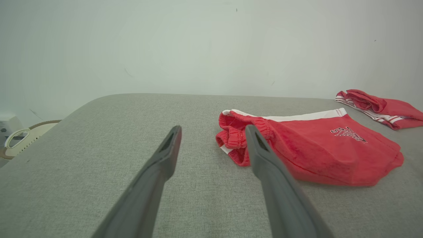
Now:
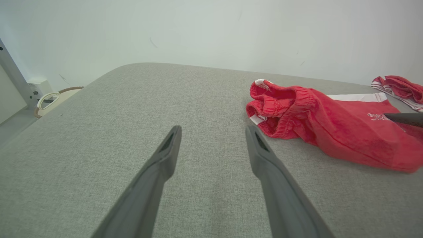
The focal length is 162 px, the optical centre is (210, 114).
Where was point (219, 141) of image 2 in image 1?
[191, 176]
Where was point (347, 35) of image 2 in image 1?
[308, 56]
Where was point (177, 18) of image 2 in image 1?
[150, 49]
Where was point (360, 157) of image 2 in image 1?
[322, 178]
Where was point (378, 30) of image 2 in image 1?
[334, 49]
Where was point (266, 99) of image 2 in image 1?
[230, 132]
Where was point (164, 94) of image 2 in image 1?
[136, 129]
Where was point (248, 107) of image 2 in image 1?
[217, 138]
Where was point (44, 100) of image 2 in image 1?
[13, 137]
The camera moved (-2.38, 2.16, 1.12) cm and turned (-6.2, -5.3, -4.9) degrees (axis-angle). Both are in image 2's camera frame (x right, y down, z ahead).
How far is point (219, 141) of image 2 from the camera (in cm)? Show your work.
Same point in image 1: (191, 176)
Lens distortion: small
With the camera's turn undone = (191, 176) rotated by (6.2, 5.3, 4.9) degrees = (202, 155)
Disparity in x = 202 - 219 = -17 px
Pixels from centre = 202 - 210 = -8 px
Depth = (focal length * move right - pixels from centre * move ahead) / disparity = (162 * (-2.38) - (-8) * 1.12) / (-17) = (-385.56 - (-8.96)) / (-17) = -376.6 / (-17) = 22.2 cm
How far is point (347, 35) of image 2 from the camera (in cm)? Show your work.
Same point in image 1: (308, 56)
Lens distortion: too large to triangulate
Estimated depth ≈ 51.1 cm
